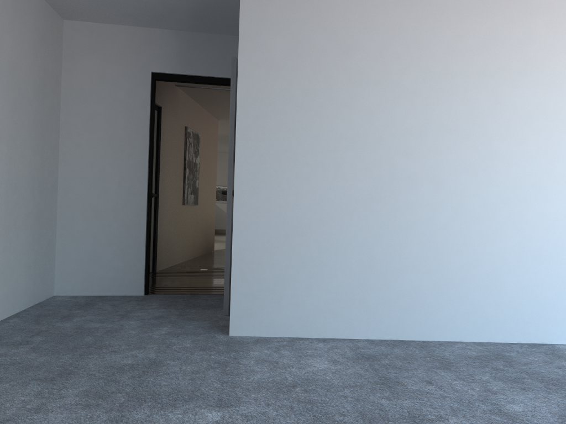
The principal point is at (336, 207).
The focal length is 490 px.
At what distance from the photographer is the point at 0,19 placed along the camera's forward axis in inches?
130

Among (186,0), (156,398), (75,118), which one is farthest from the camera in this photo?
(75,118)

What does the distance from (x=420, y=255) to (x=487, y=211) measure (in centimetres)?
54

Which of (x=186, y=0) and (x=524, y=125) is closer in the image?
(x=524, y=125)

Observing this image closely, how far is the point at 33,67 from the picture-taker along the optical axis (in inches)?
151

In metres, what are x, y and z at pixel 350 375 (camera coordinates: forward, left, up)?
(2.52, -0.07, -0.87)

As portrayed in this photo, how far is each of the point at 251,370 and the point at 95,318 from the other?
1687 mm

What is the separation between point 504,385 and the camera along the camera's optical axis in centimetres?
245

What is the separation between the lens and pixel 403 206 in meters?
3.25

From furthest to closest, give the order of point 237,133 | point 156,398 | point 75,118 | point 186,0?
point 75,118 > point 186,0 > point 237,133 > point 156,398

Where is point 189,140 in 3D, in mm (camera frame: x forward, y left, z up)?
(7349, 2215, 1009)

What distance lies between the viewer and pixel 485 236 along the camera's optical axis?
3.27 meters

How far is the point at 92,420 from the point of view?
1.91 m

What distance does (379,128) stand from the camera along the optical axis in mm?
3250

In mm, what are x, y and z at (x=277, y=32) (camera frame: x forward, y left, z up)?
(3235, 393, 1161)

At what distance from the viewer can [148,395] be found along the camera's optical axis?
7.15ft

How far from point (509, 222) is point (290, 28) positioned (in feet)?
6.43

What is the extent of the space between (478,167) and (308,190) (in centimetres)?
115

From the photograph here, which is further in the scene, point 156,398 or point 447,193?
point 447,193

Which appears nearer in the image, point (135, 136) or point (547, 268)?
point (547, 268)

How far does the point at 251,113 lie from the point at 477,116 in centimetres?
151

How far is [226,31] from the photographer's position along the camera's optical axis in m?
4.56

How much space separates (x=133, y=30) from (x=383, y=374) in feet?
12.6
